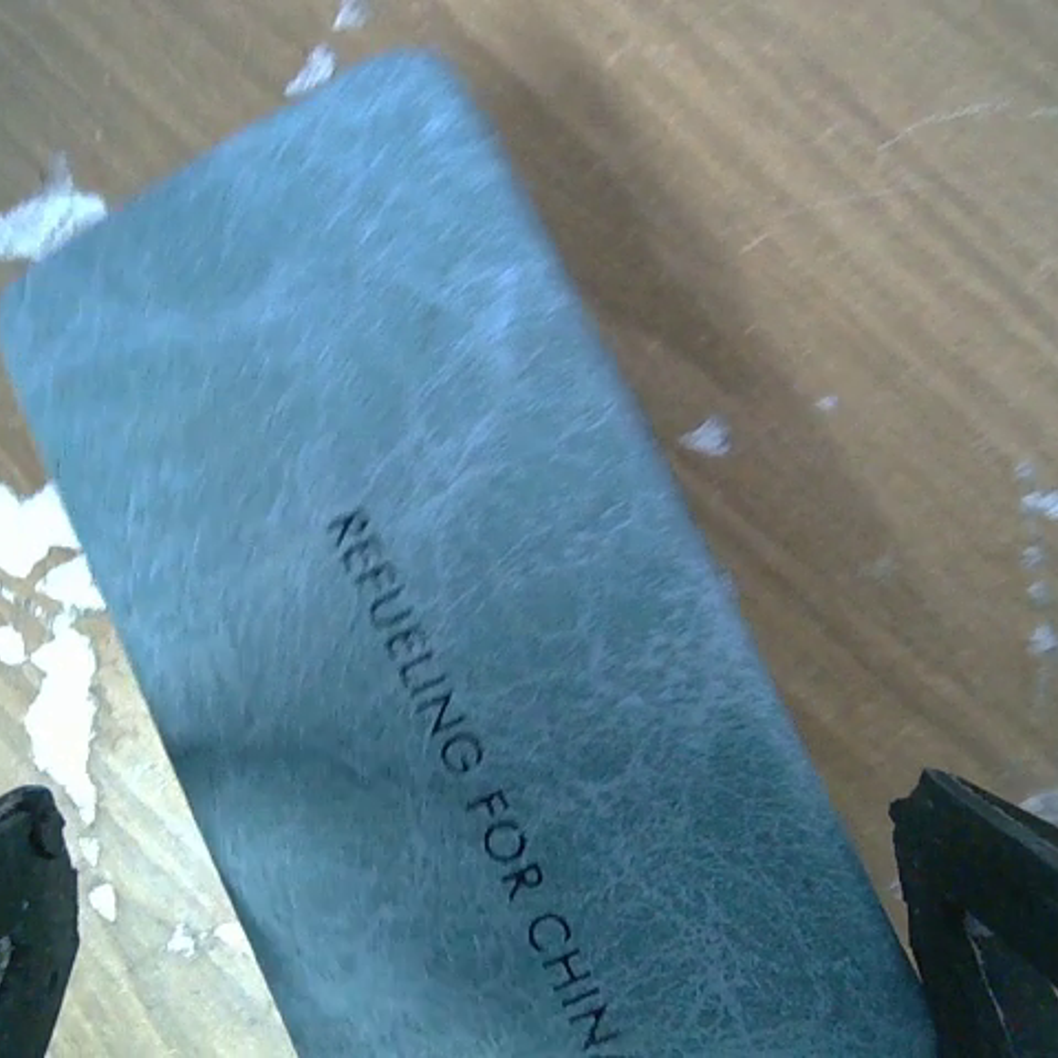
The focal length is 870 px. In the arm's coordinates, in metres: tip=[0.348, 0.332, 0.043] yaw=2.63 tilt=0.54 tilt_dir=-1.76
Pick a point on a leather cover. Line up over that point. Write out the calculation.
Leather cover: pixel (499, 776)
Going straight down, the gripper lands at: (484, 829)
Offset right in the picture ≈ 0.003 m
Offset up in the picture ≈ 0.007 m
Picture right, in the arm's axes = (cos(yaw), sin(yaw)) = (cos(2.63), sin(2.63)) = (-0.872, 0.490)
Picture up, in the arm's axes = (-sin(yaw), cos(yaw)) = (-0.490, -0.872)
Move = offset right × picture right + offset up × picture up = 0.003 × (-0.872, 0.490) + 0.007 × (-0.490, -0.872) = (-0.006, -0.005) m
Target = tip + move = (0.348, 0.332) + (-0.006, -0.005) = (0.342, 0.327) m
Distance to move = √((-0.006)² + (-0.005)²) = 0.008 m
Lined up before moving (within 0.02 m)? 0.008 < 0.02, so yes
